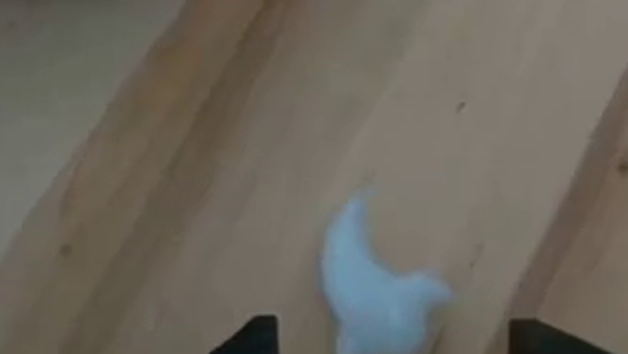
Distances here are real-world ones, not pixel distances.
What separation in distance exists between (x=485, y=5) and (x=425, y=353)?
81 millimetres

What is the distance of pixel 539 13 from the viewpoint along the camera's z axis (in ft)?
0.504

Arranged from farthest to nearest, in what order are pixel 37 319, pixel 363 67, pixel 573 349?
pixel 363 67 → pixel 37 319 → pixel 573 349

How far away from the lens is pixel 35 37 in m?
0.141

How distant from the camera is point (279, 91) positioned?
0.468 ft

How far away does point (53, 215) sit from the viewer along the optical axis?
131 millimetres

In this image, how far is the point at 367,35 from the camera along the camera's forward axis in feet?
0.486

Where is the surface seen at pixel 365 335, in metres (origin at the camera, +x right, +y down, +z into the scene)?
(0.010, 0.032, 0.128)

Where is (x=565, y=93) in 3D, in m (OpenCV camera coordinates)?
(0.058, -0.019, 0.148)

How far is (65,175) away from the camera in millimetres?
133

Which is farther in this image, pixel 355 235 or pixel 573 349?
pixel 355 235

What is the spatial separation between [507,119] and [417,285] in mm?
44

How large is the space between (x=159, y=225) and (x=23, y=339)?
3.3 cm

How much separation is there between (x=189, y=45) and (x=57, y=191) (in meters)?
0.041

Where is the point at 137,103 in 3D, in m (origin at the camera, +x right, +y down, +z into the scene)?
(-0.037, -0.015, 0.139)

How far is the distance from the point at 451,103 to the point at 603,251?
0.154 feet

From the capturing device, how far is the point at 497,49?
0.150 metres

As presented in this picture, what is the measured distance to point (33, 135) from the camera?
5.33 inches

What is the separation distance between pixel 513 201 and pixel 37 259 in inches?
3.89

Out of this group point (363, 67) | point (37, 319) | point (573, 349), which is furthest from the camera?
point (363, 67)

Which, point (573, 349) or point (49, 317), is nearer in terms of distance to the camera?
point (573, 349)

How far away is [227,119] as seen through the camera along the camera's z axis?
0.140 meters

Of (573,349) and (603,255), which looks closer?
(573,349)
